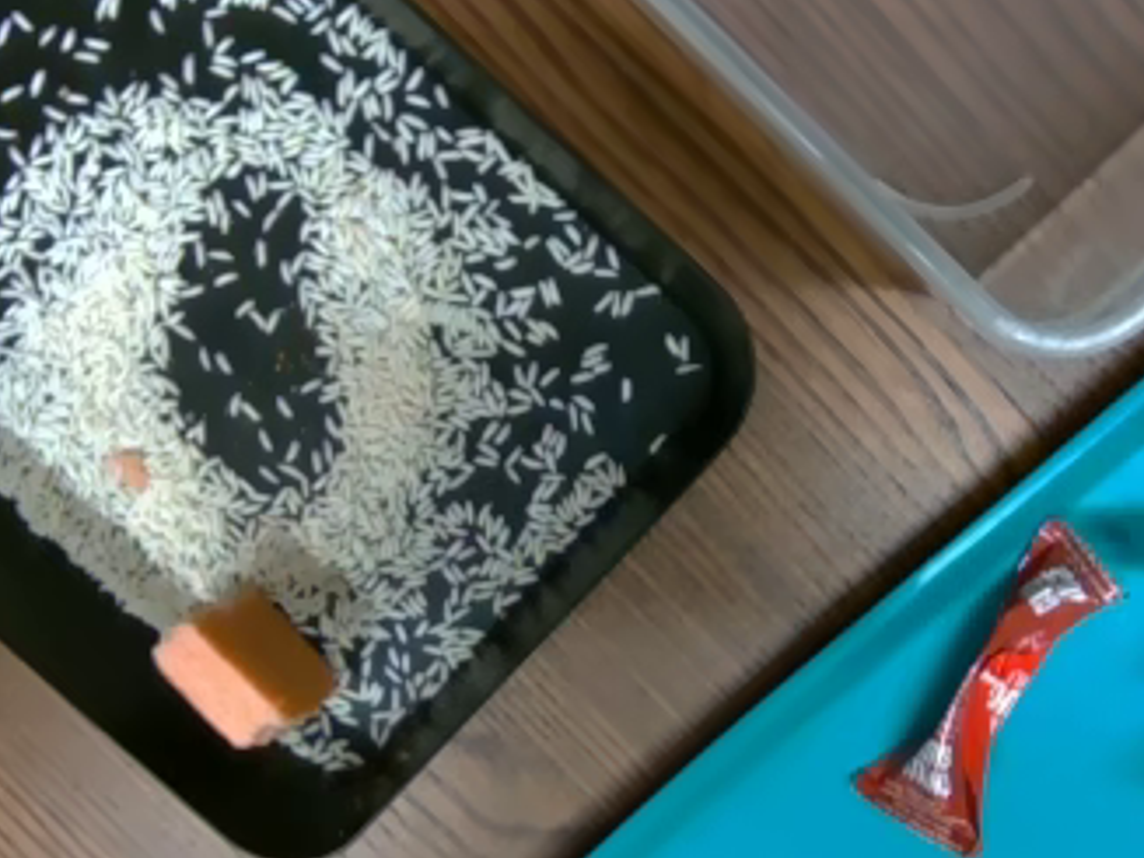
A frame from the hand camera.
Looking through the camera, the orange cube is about 29 cm away.
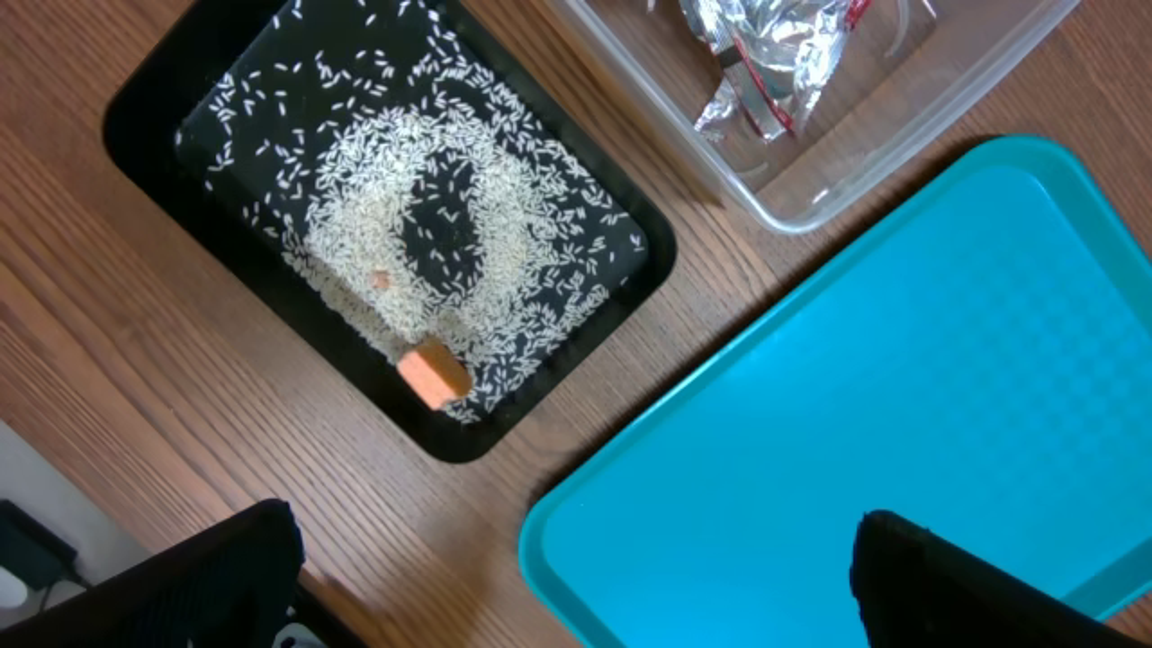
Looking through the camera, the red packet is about 32 cm away.
